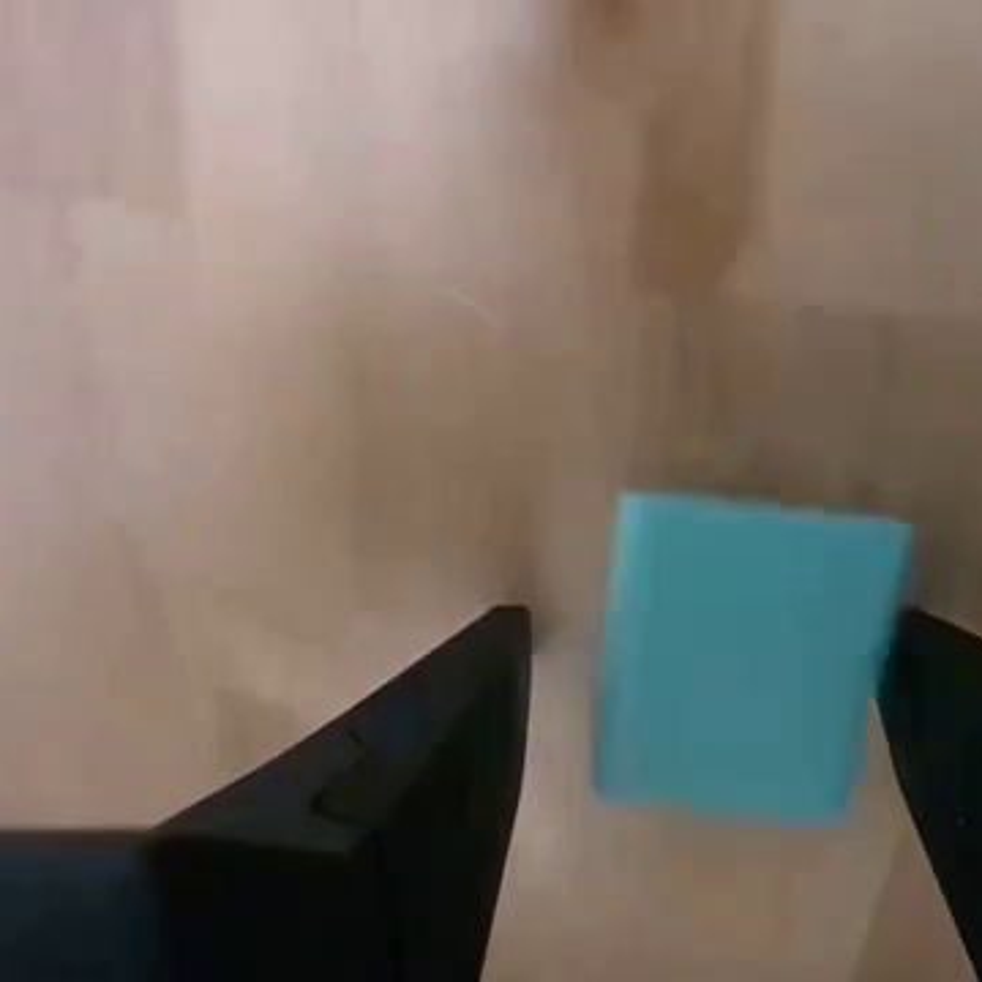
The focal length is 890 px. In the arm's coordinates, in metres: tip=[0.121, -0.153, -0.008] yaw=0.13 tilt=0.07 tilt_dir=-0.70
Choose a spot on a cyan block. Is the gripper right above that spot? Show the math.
Cyan block: at (754, 585)
Going straight down, the gripper lands at: (694, 655)
Offset right in the picture ≈ 0.005 m
Offset up in the picture ≈ 0.014 m
Picture right, in the arm's axes = (cos(yaw), sin(yaw)) = (cos(0.13), sin(0.13)) = (0.992, 0.130)
Picture up, in the arm's axes = (-sin(yaw), cos(yaw)) = (-0.130, 0.992)
Move = offset right × picture right + offset up × picture up = 0.005 × (0.992, 0.130) + 0.014 × (-0.130, 0.992) = (0.003, 0.015) m
New position = tip + move = (0.121, -0.153) + (0.003, 0.015) = (0.124, -0.138) m
Length of the move = √(0.003² + 0.015²) = 0.015 m
Lined up (within 0.02 m)? 0.015 < 0.02, so yes
